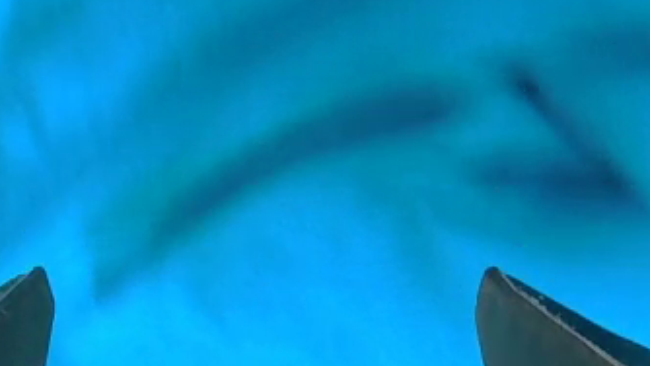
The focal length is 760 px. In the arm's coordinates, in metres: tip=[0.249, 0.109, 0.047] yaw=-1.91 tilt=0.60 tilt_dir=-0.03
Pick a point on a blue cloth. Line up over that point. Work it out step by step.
Blue cloth: pixel (263, 28)
Going straight down, the gripper lands at: (292, 230)
Gap right in the picture ≈ -0.006 m
Gap up in the picture ≈ 0.048 m
Picture right, in the arm's axes = (cos(yaw), sin(yaw)) = (cos(-1.91), sin(-1.91)) = (-0.333, -0.943)
Picture up, in the arm's axes = (-sin(yaw), cos(yaw)) = (0.943, -0.333)
Move = gap right × picture right + gap up × picture up = -0.006 × (-0.333, -0.943) + 0.048 × (0.943, -0.333) = (0.047, -0.010) m
New position = tip + move = (0.249, 0.109) + (0.047, -0.010) = (0.296, 0.099) m
Length of the move = √(0.047² + (-0.010)²) = 0.048 m
Lined up before the move (within 0.02 m)? 0.048 ≥ 0.02, so no
